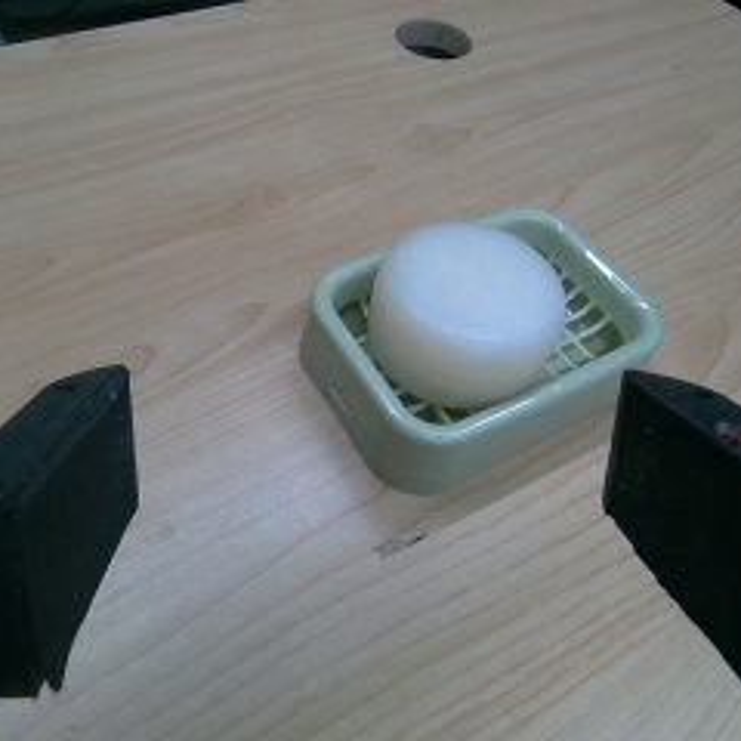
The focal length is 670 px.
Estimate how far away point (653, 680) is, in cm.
20.6
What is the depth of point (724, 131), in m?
0.40
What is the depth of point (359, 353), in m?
0.23
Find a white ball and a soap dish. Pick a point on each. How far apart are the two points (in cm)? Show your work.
White ball: at (467, 301), depth ≈ 22.0 cm
Soap dish: at (427, 443), depth ≈ 21.2 cm
Offset across the image ≈ 4.8 cm
Depth offset = 22.0 - 21.2 = 0.8 cm
Straight-line distance = √(offset across the image² + depth offset²) = √(4.8² + 0.8²) = 4.9 cm
